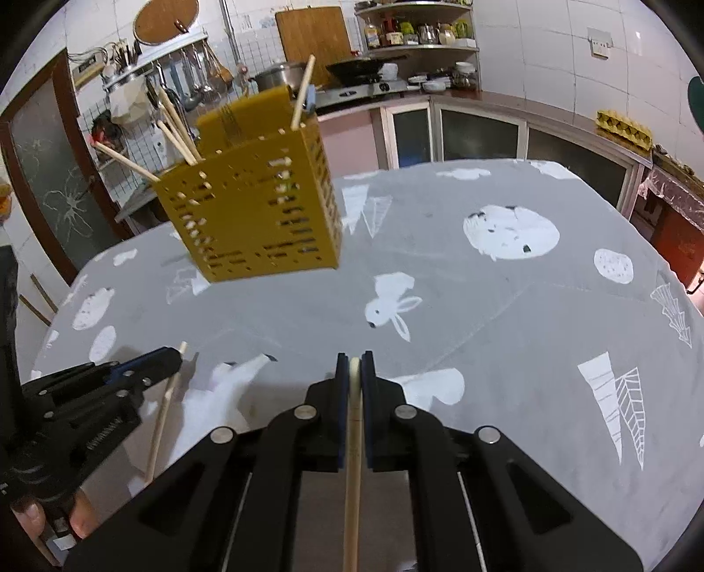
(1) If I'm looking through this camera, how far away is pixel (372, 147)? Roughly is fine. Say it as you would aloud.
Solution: forty-seven inches
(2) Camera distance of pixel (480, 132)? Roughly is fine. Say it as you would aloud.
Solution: forty inches
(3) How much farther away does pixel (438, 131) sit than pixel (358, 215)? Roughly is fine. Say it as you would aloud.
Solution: thirty-six inches
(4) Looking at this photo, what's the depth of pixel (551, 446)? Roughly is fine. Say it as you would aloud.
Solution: four inches
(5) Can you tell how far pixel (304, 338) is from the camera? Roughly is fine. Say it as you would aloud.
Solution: eight inches
